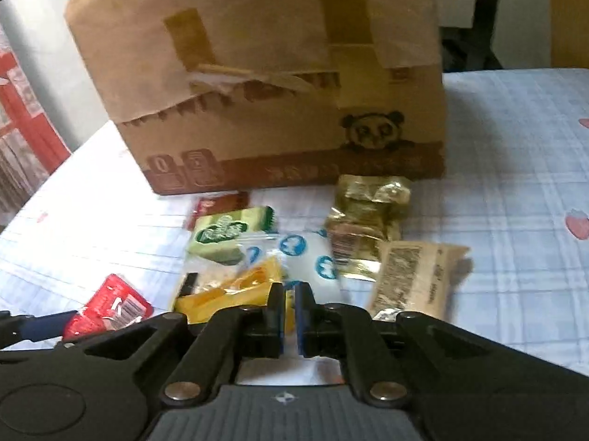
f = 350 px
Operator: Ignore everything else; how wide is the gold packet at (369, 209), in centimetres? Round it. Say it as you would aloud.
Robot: five centimetres
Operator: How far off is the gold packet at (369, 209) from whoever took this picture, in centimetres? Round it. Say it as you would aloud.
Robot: twenty-four centimetres
